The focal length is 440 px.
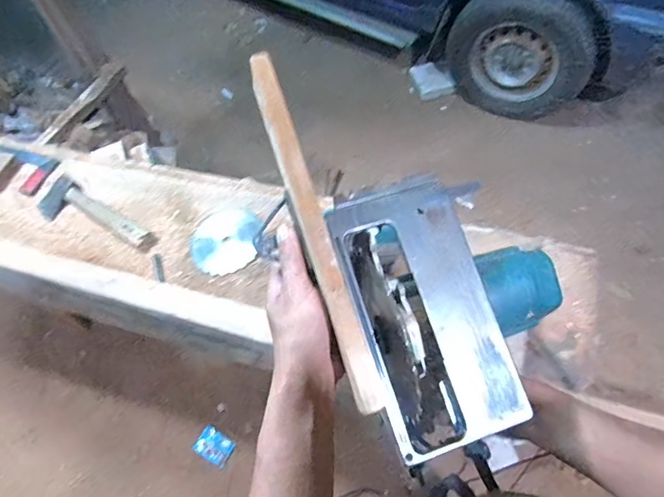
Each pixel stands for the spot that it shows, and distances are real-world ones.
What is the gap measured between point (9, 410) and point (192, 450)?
68.7cm

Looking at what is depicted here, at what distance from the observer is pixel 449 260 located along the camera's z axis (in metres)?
0.422

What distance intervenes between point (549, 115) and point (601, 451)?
6.931ft

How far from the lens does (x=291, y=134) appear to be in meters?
0.378

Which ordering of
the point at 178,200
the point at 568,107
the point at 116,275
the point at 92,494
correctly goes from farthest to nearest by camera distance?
the point at 568,107
the point at 92,494
the point at 178,200
the point at 116,275

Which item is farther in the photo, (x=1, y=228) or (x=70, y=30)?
(x=70, y=30)

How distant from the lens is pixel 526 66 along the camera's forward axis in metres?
2.013

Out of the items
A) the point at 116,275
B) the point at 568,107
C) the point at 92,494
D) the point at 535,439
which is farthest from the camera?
the point at 568,107

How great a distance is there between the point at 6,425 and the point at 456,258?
1.730 m

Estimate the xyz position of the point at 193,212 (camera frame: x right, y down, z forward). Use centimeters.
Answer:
(-32.5, -8.4, 104.2)

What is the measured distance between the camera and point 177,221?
40.92 inches

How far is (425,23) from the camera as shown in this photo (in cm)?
212.7

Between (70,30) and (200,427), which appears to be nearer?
(200,427)

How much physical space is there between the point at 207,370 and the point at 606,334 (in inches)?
53.05

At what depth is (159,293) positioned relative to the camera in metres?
0.822

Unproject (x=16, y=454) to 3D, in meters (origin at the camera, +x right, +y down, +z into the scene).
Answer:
(-1.033, 0.677, 1.453)

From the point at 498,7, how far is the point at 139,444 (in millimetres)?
2168

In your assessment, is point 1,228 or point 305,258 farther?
point 1,228

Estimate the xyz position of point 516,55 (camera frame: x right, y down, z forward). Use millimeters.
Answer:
(830, -870, 1997)

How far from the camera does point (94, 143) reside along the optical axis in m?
1.786

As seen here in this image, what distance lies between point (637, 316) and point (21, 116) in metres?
2.912

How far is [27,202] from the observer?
1.162 metres

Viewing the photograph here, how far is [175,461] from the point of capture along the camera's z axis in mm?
1395
